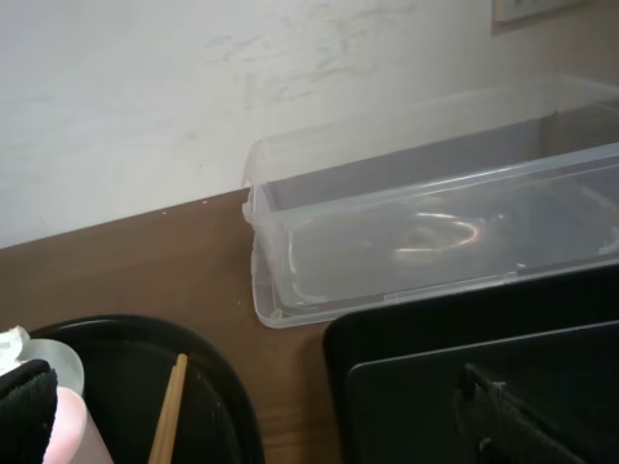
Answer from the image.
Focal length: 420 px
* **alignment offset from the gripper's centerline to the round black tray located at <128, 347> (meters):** 0.112 left; 0.180 down
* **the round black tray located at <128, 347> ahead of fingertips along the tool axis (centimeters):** 22.4
